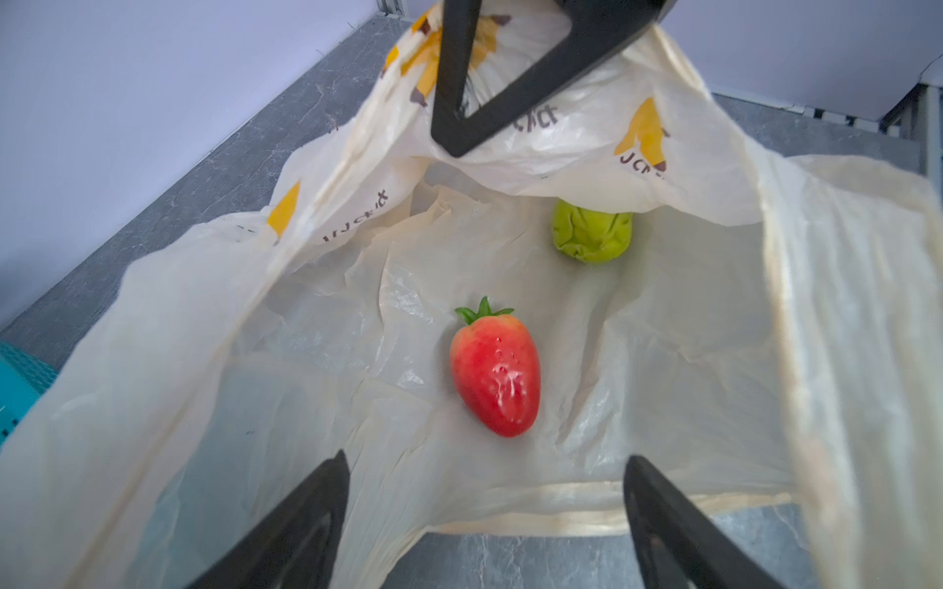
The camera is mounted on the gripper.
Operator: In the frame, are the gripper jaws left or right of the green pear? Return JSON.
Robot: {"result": "left"}
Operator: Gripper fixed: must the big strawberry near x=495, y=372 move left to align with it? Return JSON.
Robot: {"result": true}
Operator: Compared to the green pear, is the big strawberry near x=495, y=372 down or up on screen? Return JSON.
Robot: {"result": "down"}
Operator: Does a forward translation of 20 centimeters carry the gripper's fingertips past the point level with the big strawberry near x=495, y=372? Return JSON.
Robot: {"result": true}
